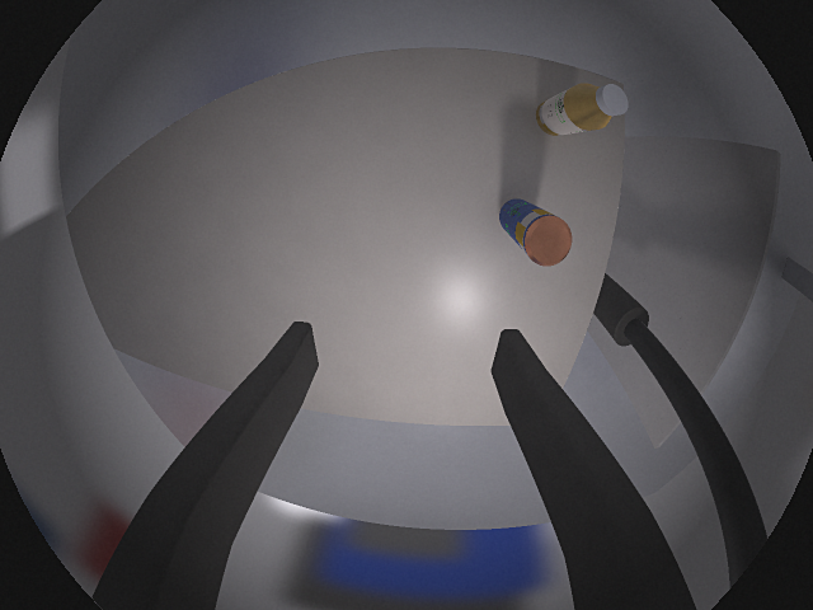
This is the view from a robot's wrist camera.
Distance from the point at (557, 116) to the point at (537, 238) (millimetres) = 156
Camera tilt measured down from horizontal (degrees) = 60
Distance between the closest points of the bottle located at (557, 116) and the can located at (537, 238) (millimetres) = 106
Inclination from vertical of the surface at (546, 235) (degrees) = 90
